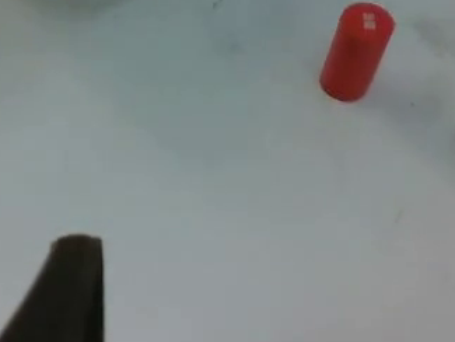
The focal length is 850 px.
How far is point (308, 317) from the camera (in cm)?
43.0
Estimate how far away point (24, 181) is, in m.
0.472
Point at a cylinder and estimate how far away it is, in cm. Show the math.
Location: (367, 24)
Edge pixels: (332, 42), (380, 61)
Apparent span = √((380 − 332)² + (61 − 42)²) = 52 px
Actual span ≈ 2.9 cm
Distance from the camera = focal length × actual span ÷ apparent span = 850 × 2.9 ÷ 52 = 47.4 cm
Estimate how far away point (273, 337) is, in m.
0.423
